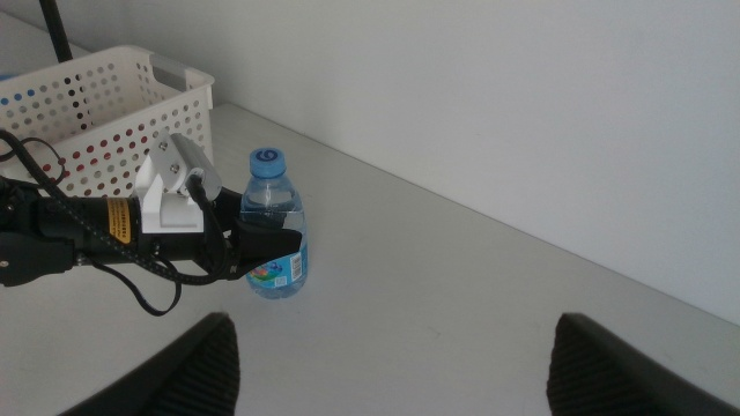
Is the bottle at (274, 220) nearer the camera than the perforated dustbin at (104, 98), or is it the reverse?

Looks like the bottle.

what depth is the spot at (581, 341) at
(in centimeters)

The depth is 10.4cm.

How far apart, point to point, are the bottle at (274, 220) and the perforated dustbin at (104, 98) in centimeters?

approx 39.7cm

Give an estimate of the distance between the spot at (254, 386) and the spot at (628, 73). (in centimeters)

The distance is about 45.5cm.

